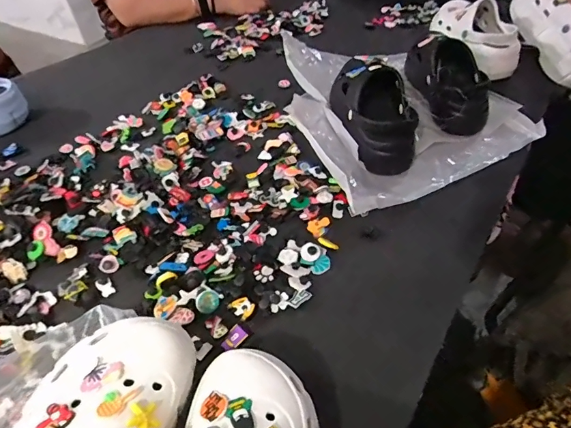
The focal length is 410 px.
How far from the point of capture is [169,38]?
107.3 cm

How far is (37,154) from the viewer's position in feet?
2.38

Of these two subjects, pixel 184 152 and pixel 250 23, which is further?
pixel 250 23

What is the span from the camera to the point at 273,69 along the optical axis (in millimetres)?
886

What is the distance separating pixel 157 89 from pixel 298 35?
379 millimetres

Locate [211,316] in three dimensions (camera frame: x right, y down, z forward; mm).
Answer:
(-83, 117, 471)

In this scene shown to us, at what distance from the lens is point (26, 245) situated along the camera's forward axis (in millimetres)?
552

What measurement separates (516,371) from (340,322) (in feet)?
1.87

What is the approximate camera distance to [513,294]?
52.88 inches

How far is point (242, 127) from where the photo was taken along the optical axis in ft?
2.41

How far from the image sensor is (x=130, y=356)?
34.4 centimetres

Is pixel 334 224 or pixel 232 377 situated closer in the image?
pixel 232 377

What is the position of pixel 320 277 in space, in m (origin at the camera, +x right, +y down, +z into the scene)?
(0.045, 0.079, 0.506)

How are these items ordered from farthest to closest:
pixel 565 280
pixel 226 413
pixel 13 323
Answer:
1. pixel 565 280
2. pixel 13 323
3. pixel 226 413

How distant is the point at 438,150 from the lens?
0.65 metres

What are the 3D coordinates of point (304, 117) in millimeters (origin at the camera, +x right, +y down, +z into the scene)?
(33, -164, 690)

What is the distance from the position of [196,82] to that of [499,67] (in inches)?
23.94

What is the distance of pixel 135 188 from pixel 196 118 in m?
0.18

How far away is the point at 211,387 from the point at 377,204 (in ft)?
1.07

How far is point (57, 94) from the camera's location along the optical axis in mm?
927

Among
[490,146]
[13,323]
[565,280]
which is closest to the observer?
[13,323]

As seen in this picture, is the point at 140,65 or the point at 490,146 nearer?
the point at 490,146

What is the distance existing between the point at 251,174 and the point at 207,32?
60.1 cm
